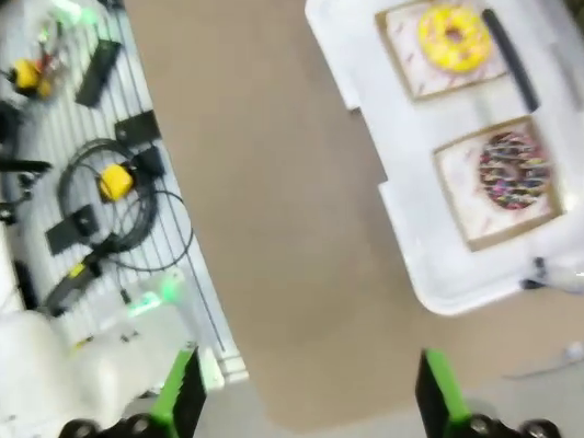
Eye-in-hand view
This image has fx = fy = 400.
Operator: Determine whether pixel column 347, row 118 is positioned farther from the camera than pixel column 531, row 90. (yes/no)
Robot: Yes
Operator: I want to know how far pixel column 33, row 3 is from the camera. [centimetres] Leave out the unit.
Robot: 64.1
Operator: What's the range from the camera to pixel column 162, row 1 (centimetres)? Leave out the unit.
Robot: 55.1
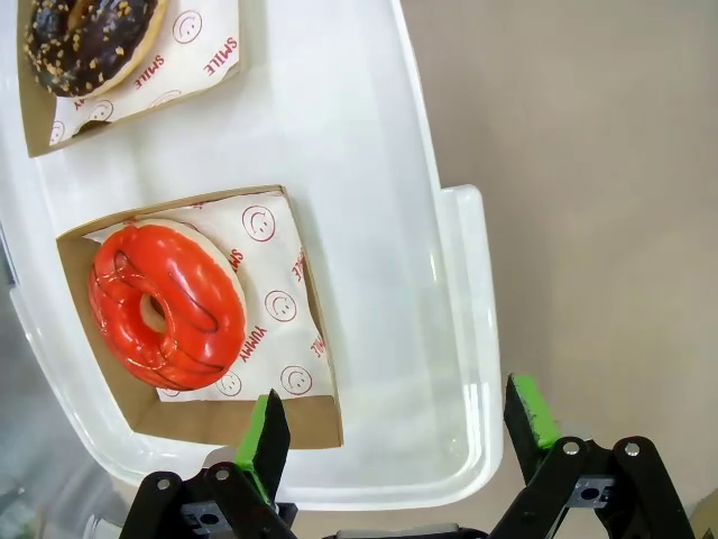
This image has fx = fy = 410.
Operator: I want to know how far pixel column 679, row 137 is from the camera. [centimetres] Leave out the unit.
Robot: 15.2
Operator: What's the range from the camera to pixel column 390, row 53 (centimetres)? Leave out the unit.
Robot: 15.4
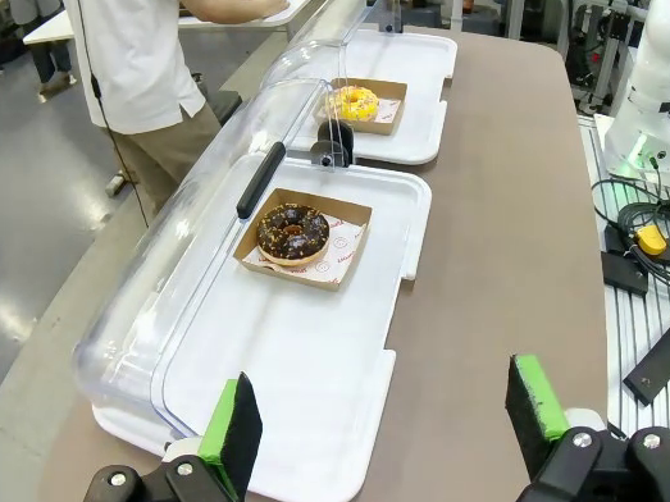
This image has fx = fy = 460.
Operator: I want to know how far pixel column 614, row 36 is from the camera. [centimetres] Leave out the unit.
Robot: 203.7
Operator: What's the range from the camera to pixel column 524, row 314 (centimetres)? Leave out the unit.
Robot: 52.5
